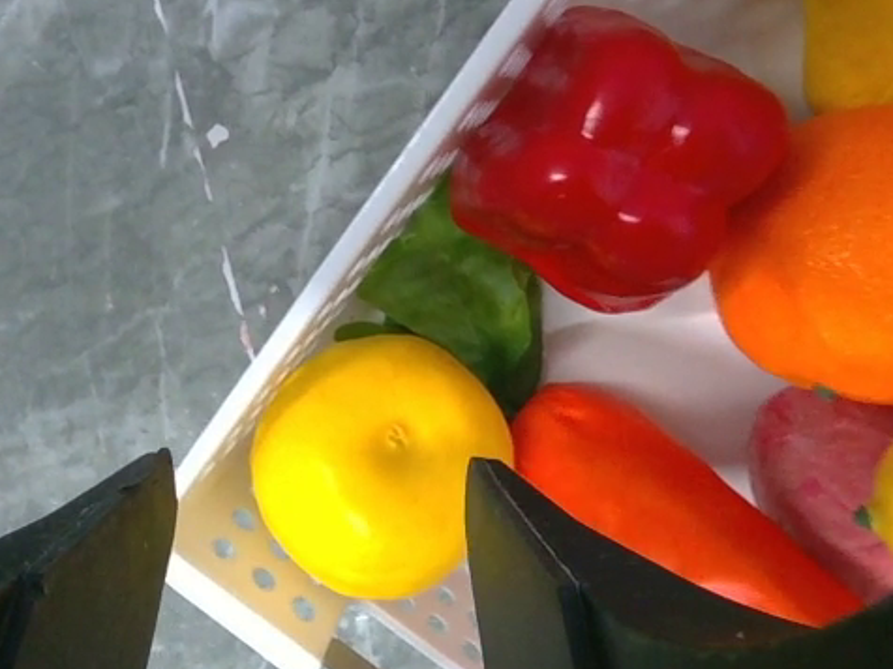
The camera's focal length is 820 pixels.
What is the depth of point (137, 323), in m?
0.299
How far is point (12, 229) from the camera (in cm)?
29.6
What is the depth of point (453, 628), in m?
0.274
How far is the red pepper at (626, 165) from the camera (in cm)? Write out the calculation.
Physical size ~ 5.5 cm
Edges: (509, 90), (725, 230)
Apparent size = sqrt((725 - 509)**2 + (230 - 90)**2) = 257 px
Depth = focal length * physical size / apparent size = 820 * 5.5 / 257 = 17.5 cm
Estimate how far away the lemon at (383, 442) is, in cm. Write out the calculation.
Physical size ~ 7.2 cm
Edges: (319, 579), (430, 344)
Apparent size = sqrt((430 - 319)**2 + (579 - 344)**2) = 260 px
Depth = focal length * physical size / apparent size = 820 * 7.2 / 260 = 22.7 cm
